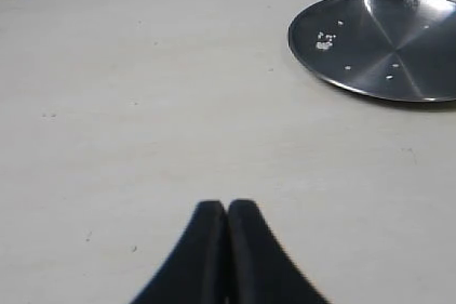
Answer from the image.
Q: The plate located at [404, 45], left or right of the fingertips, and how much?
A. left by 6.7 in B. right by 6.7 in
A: B
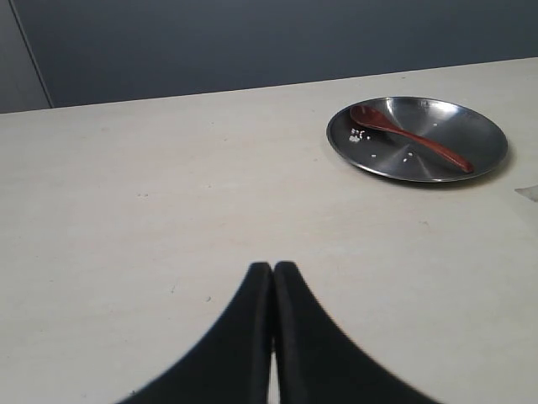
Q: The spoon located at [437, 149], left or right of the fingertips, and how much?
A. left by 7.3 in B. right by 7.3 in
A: B
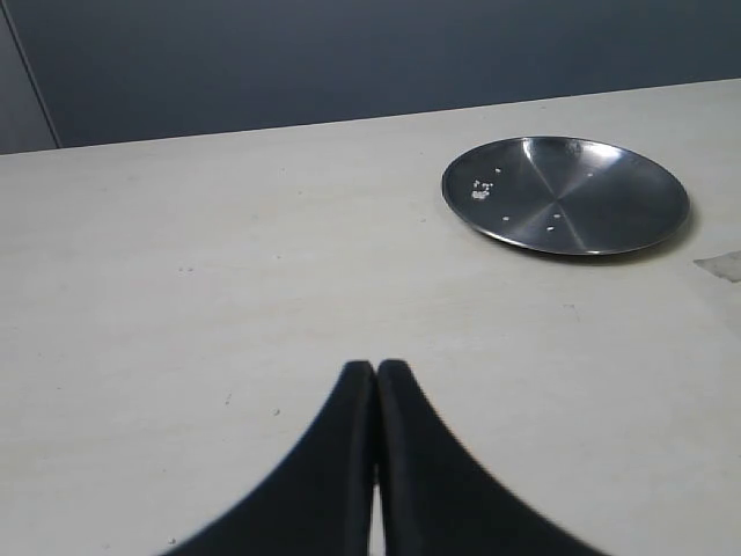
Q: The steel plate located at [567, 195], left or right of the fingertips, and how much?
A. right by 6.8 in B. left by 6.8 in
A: A
